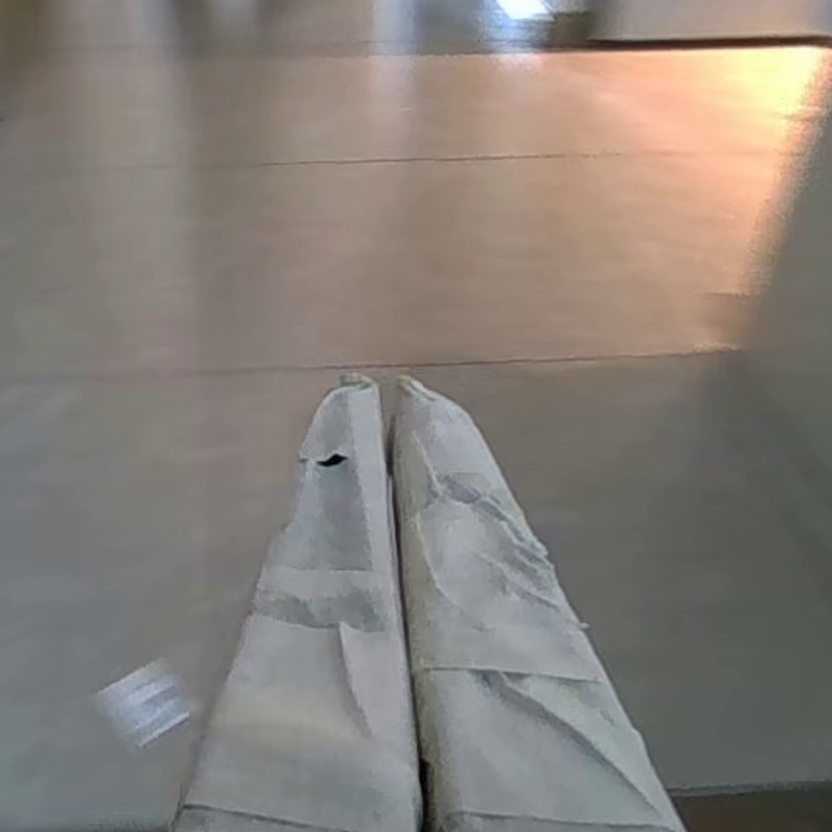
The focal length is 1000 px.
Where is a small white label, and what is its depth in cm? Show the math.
Position in the image: (146, 705)
Opposite edges: (112, 723), (178, 684)
Apparent size = √((178 - 112)² + (723 - 684)²) = 77 px
Real size ≈ 6.7 cm
Distance from the camera = focal length × real size / apparent size = 1000 × 6.7 / 77 = 87.0 cm
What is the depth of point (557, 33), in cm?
218.9
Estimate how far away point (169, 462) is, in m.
1.135
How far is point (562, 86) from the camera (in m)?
2.009
